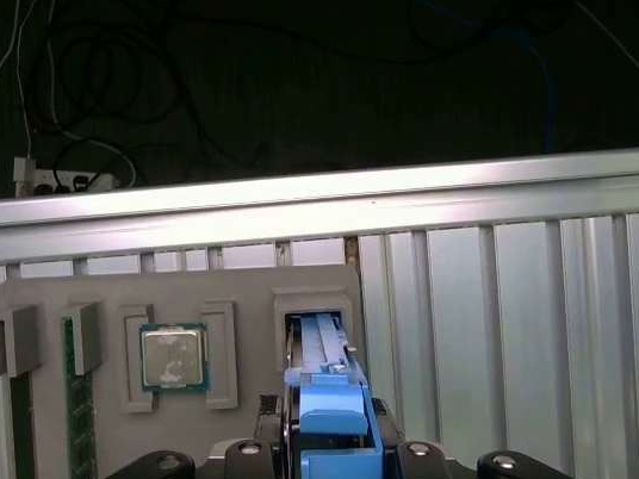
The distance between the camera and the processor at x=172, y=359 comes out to 256 millimetres.
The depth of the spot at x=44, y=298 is 262 millimetres.
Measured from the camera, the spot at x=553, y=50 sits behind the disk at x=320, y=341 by 948 millimetres.
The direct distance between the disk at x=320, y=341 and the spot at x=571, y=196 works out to 189 millimetres.
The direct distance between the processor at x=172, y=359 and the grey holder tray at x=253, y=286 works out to 59 millimetres.
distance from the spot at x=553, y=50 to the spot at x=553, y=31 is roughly 45 millimetres
